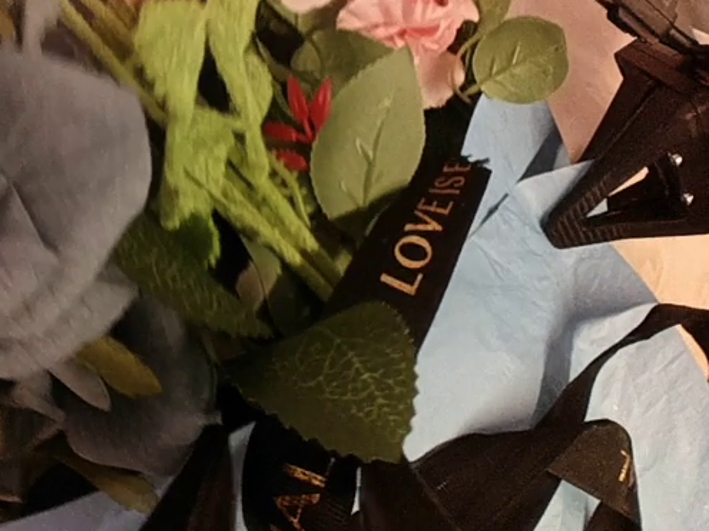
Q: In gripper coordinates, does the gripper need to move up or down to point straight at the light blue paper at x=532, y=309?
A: Down
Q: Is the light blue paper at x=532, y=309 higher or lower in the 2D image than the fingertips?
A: Higher
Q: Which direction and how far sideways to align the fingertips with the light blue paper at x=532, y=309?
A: Right by 3.6 inches
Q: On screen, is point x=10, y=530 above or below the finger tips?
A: Below
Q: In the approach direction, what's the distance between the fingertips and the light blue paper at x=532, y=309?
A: 2.9 inches
